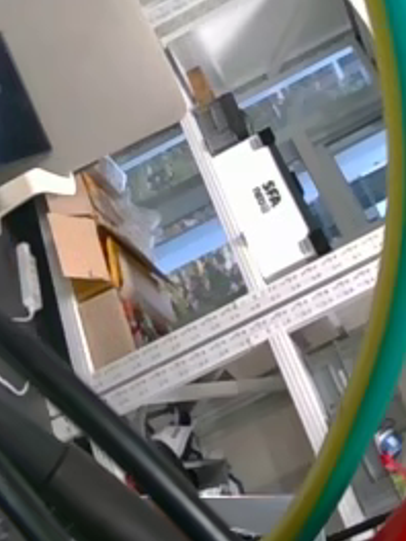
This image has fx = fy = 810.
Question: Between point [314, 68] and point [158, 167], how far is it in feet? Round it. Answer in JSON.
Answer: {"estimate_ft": 3}

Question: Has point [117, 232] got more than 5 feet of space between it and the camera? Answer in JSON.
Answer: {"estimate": true}

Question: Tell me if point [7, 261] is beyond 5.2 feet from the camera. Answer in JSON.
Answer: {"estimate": true}

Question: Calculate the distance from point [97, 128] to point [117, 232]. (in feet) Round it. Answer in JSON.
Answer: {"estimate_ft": 5}

